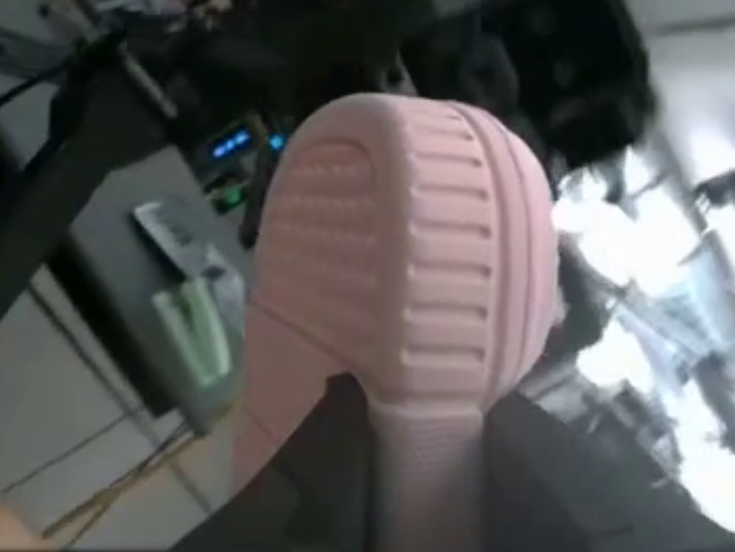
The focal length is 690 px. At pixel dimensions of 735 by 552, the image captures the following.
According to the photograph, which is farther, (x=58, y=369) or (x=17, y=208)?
(x=58, y=369)

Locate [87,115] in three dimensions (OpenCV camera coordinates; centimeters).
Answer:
(-20.5, -11.8, 50.0)

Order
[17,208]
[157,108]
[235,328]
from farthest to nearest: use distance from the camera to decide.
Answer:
1. [235,328]
2. [157,108]
3. [17,208]

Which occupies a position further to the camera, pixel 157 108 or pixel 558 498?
pixel 157 108

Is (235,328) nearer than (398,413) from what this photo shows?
No

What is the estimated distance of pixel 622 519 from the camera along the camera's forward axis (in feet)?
0.207

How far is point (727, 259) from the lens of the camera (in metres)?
4.030

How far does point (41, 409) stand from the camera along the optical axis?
2.253 m

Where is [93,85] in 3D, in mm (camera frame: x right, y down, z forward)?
(-204, -142, 509)

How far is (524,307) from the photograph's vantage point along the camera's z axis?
95 mm

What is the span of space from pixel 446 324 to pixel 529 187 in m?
0.024

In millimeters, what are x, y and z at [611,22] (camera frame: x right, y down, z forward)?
(85, -88, 240)

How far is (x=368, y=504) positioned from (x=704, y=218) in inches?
173.11

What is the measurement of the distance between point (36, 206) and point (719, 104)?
3827mm

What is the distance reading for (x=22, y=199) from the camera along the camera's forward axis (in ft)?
1.524

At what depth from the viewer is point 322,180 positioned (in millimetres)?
118

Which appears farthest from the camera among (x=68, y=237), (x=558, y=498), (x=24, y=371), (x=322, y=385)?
(x=24, y=371)

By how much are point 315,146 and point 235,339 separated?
74.1cm

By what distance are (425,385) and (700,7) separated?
3907 millimetres

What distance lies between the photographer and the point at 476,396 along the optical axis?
9.2cm

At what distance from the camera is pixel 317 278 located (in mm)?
117

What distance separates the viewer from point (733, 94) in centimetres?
342.3

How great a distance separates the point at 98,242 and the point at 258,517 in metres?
0.746
